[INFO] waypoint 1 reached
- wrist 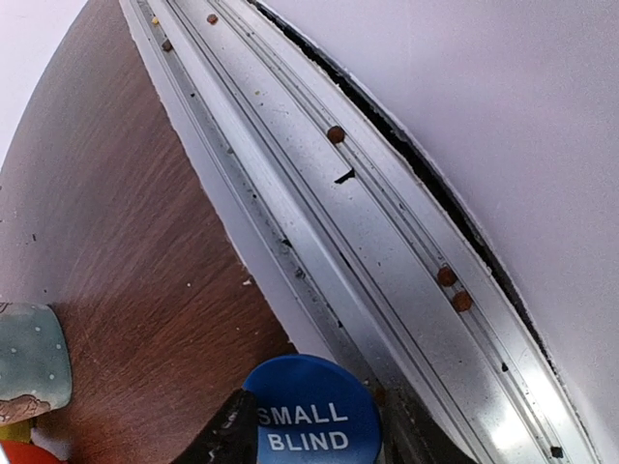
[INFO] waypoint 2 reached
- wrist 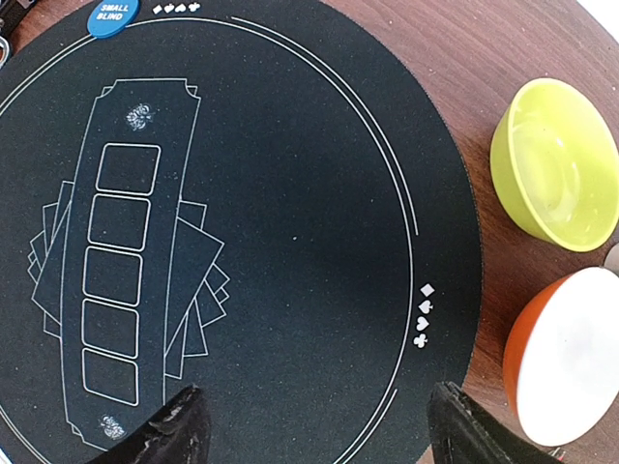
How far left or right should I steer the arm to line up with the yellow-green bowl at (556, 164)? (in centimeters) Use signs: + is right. 18.2
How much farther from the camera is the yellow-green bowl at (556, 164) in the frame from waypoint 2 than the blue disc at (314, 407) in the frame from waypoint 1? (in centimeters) 11.9
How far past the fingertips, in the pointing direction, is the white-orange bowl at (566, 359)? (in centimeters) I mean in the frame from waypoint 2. 5.2
